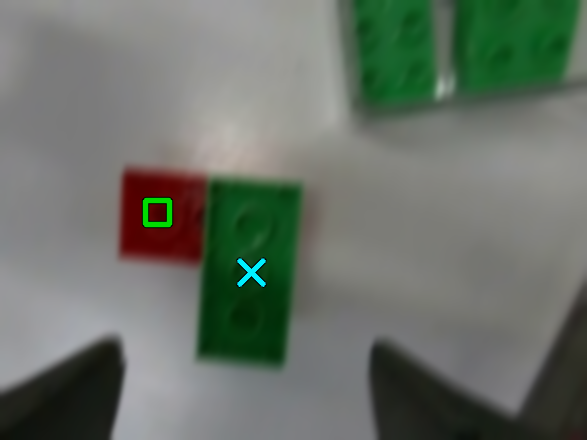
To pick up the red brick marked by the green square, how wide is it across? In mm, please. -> 29
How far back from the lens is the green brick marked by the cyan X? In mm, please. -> 185
